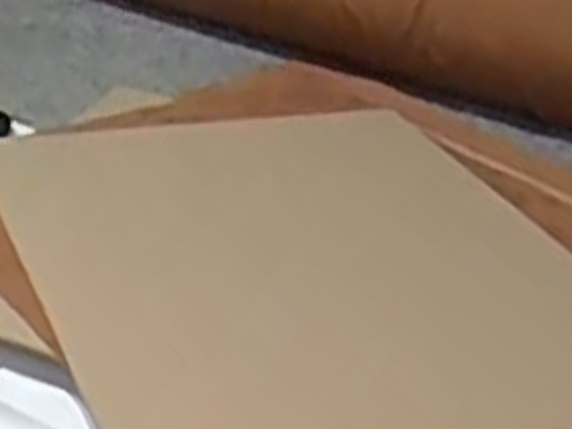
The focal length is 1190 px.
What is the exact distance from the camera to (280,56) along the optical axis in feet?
3.092

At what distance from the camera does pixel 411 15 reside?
85.0 centimetres

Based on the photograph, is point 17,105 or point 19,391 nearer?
point 19,391

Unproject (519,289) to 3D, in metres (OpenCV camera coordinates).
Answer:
(0.125, 0.040, 0.652)

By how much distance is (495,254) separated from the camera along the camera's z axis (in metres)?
0.659

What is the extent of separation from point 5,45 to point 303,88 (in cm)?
23.5

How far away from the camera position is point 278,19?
0.935 m

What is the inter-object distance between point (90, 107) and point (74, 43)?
0.134 m

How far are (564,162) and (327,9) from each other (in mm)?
208

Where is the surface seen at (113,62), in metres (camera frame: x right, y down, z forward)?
(-0.133, -0.118, 0.910)

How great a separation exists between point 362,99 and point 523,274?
0.279m

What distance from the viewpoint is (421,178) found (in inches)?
27.54

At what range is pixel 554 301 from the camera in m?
0.650

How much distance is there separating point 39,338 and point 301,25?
426mm

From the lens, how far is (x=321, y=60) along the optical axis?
93.4cm

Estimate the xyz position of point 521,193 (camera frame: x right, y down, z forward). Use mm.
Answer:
(153, -14, 786)

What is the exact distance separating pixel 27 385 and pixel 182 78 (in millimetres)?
383

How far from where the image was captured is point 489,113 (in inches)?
34.68

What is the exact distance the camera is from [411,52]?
0.875m
